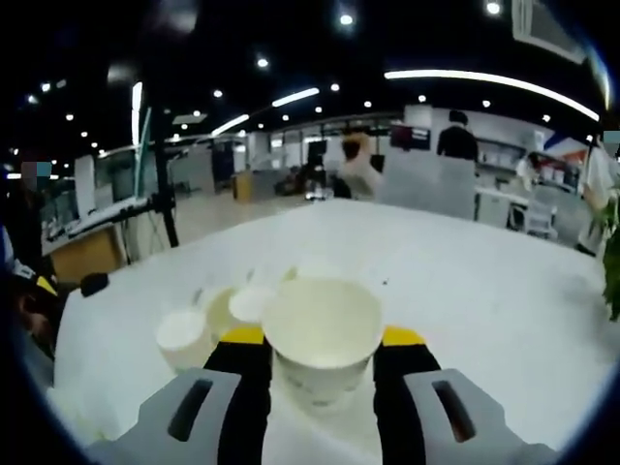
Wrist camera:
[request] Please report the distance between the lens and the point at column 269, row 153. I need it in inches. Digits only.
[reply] 204
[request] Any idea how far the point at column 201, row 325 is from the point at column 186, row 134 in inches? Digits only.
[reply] 259
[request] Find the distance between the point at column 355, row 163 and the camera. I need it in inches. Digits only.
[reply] 76
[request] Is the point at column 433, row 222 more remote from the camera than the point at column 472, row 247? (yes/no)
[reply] Yes.
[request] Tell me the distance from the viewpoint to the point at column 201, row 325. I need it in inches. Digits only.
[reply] 5
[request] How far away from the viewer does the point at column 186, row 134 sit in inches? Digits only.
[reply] 179
